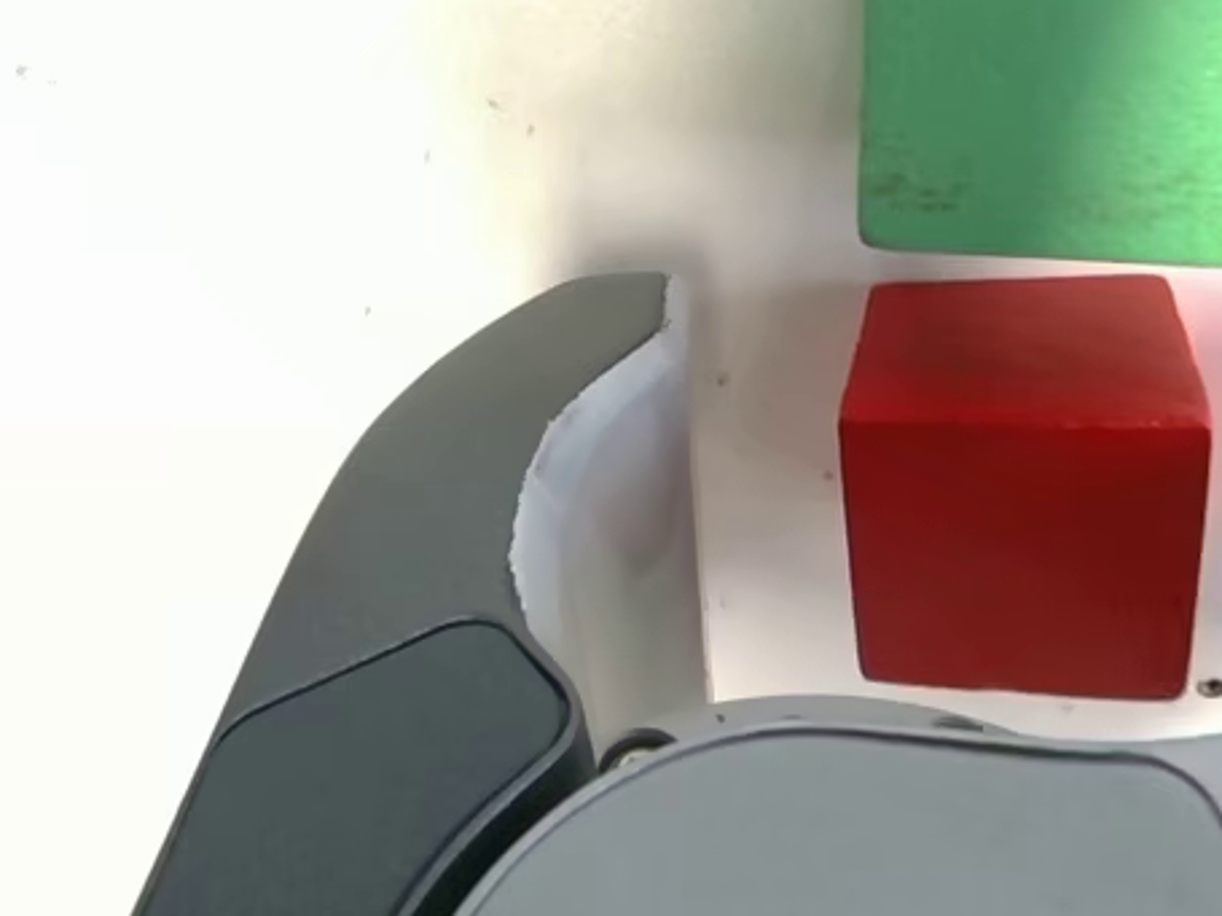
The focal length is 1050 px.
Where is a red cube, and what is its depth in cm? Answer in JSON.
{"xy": [1024, 433], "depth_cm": 11.6}
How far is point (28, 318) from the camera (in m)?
0.20
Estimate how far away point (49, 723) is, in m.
0.27
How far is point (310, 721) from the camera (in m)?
0.07
